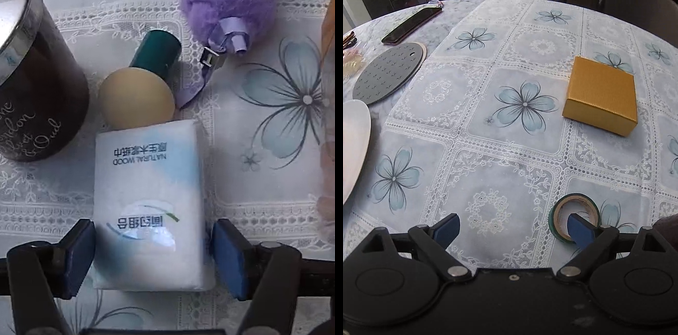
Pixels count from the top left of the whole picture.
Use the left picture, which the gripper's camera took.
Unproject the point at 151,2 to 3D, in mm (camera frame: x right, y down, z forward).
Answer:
(-10, -108, 227)

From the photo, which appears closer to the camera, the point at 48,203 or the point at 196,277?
the point at 196,277

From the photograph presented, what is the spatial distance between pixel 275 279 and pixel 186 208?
0.06m

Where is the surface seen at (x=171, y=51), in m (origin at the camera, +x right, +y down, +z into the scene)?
(0.003, -0.062, 0.193)

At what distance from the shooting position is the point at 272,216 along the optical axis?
18.3 cm

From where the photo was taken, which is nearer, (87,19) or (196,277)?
(196,277)

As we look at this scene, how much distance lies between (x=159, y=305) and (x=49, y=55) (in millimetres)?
131

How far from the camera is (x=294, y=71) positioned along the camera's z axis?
0.20m

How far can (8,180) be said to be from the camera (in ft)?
0.67

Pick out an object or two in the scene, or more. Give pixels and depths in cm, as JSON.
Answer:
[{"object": "round cap", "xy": [142, 86], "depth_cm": 17.2}]

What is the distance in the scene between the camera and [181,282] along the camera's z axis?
12.8cm

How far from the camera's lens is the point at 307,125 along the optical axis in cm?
19.3

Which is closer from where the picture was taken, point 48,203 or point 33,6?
point 33,6

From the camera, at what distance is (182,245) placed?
0.428 feet

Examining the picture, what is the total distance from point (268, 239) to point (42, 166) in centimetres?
13.0

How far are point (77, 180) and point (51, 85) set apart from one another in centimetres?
6.0

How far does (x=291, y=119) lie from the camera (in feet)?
0.64

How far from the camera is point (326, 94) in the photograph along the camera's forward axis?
17.9 centimetres
